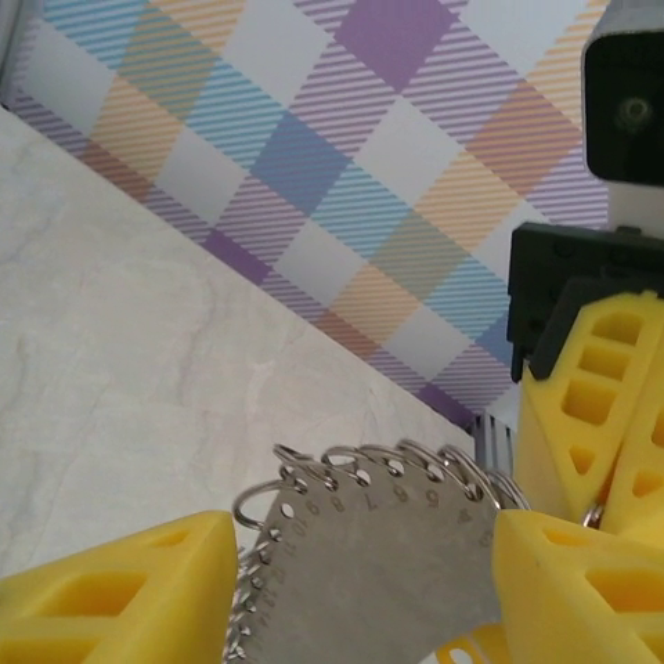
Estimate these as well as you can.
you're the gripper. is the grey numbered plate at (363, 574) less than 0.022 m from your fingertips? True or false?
false
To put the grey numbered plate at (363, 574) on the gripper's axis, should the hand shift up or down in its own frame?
down
